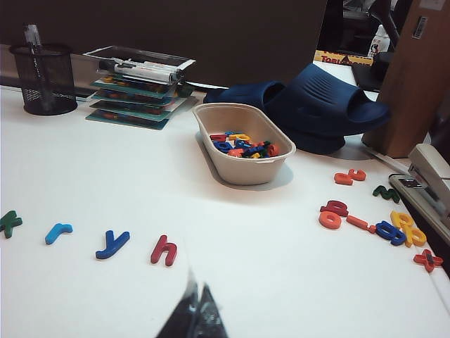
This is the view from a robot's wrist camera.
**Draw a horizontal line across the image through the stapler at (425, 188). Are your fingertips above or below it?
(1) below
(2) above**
(1) below

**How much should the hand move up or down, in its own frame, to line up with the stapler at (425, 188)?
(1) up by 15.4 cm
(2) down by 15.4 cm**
(2) down by 15.4 cm

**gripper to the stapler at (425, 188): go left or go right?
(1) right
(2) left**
(1) right

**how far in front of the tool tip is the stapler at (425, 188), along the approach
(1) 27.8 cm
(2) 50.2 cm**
(1) 27.8 cm

